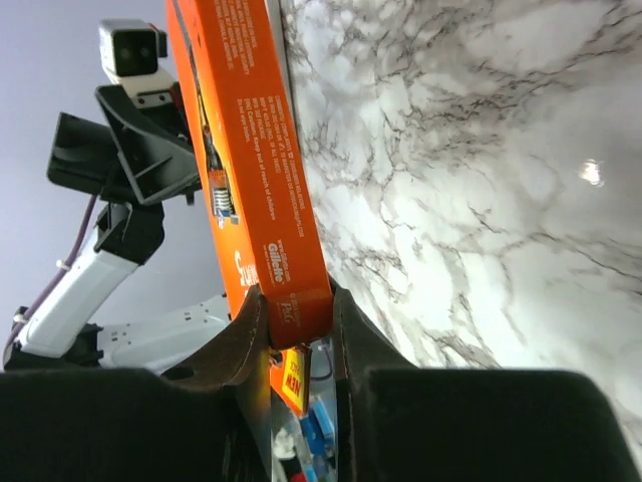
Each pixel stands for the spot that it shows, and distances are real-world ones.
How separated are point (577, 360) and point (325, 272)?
0.523 feet

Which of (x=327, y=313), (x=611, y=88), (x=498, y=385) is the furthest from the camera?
(x=611, y=88)

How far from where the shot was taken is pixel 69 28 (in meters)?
0.652

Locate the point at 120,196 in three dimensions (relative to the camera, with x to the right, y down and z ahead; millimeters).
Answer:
(-219, -50, 422)

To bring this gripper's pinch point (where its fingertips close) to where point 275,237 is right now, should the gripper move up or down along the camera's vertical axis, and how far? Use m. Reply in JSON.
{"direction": "up", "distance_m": 0.021}

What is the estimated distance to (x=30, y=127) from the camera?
0.683 meters

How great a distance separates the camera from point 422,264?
1.065ft

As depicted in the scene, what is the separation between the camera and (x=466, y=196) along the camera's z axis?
250 mm

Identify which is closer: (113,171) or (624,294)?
(624,294)

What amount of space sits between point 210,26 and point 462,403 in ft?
0.429

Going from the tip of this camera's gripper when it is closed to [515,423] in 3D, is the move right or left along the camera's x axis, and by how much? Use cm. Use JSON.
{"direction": "right", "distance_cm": 2.1}

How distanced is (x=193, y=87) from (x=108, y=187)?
28.2 cm

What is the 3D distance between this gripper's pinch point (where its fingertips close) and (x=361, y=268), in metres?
0.311

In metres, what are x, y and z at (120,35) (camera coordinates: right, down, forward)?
(-0.173, -0.177, 0.333)

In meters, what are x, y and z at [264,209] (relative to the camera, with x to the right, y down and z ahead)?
(-0.019, -0.011, 0.124)

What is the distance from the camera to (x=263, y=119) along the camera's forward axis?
12.4 cm

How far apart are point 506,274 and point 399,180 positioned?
12.1 cm

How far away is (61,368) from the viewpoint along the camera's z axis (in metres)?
0.508

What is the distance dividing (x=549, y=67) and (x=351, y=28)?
0.655 feet

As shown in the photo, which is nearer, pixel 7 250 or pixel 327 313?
pixel 327 313

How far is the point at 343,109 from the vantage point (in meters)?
0.386

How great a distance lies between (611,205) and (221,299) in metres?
0.562

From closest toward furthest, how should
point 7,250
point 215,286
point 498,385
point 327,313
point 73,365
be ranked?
point 498,385 → point 327,313 → point 73,365 → point 7,250 → point 215,286

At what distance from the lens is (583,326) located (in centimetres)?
19.4

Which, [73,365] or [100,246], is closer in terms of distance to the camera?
[100,246]

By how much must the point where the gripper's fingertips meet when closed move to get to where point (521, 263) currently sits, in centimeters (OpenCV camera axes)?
(11.8, -0.8, 7.3)

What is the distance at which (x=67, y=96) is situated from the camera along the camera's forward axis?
68.6 cm
